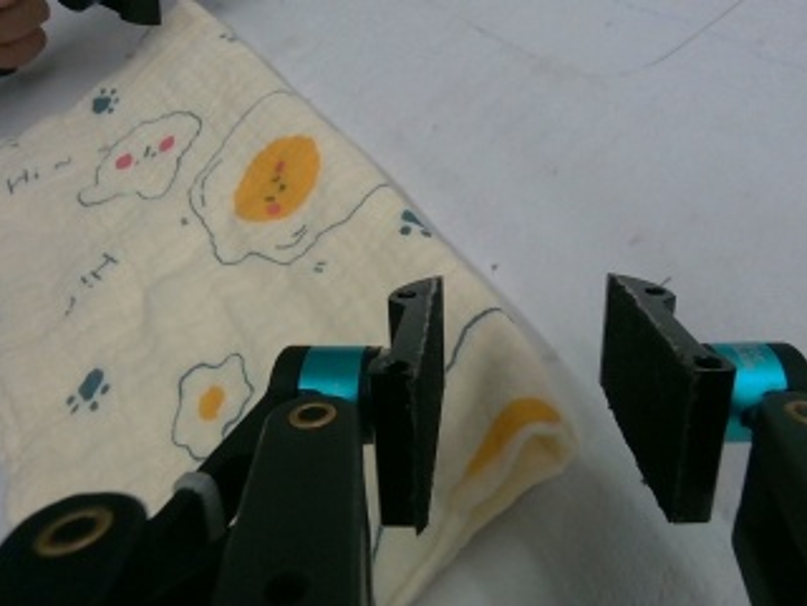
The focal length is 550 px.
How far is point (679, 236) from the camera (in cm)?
13.7
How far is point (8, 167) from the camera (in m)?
0.27
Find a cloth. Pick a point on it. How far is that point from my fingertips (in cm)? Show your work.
Where the fingertips would meet: at (511, 334), depth: about 11.2 cm
Cloth: at (192, 236), depth: about 19.7 cm
Forward = object depth - fingertip depth = 19.7 - 11.2 = 8.5 cm
Right of the fingertips: about -10.8 cm
Down from the fingertips: about -3.0 cm
Straight-line distance = sqrt(forward^2 + right^2 + down^2) = sqrt(8.5^2 + (-10.8)^2 + (-3.0)^2) = 14.1 cm
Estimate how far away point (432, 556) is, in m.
0.11
